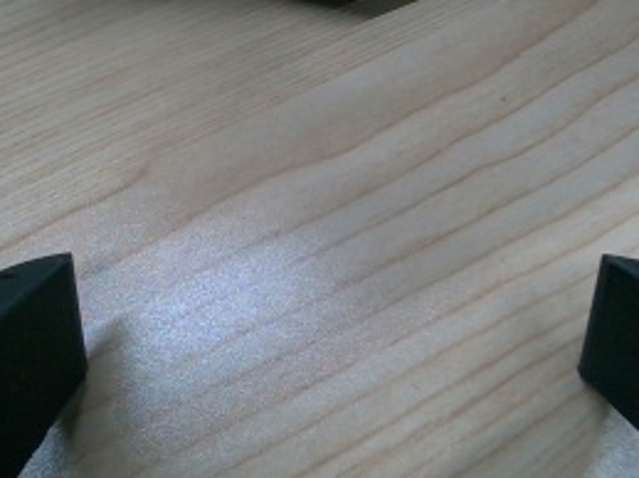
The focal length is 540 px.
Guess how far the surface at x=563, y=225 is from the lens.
Approximately 14.9 cm.

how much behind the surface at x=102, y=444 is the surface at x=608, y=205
The surface at x=608, y=205 sits 3.9 cm further back.

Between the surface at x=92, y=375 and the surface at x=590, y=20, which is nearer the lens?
The closer one is the surface at x=92, y=375.

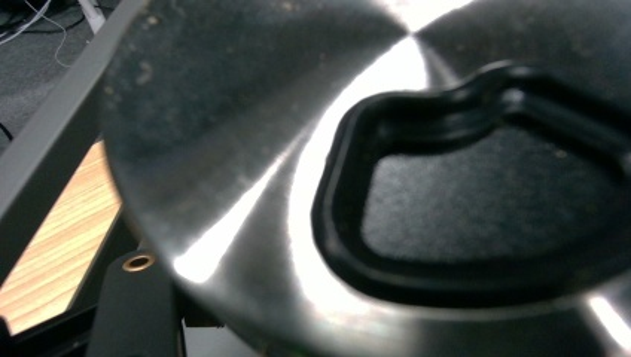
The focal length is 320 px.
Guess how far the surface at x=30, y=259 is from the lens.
Approximately 35.8 cm.

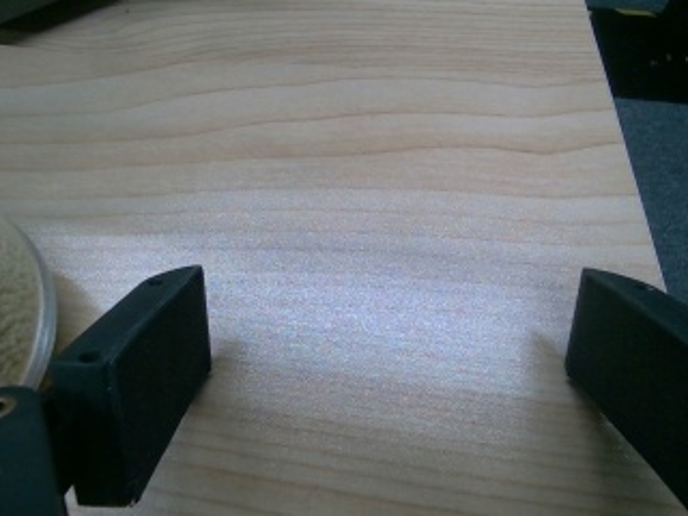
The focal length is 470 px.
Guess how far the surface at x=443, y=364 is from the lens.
Approximately 11.9 cm.

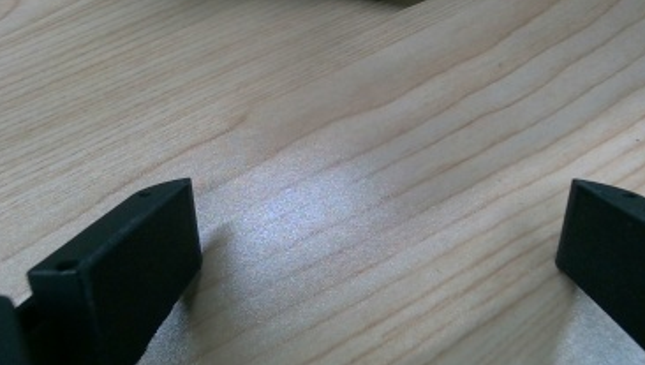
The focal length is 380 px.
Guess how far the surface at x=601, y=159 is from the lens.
Approximately 13.8 cm.

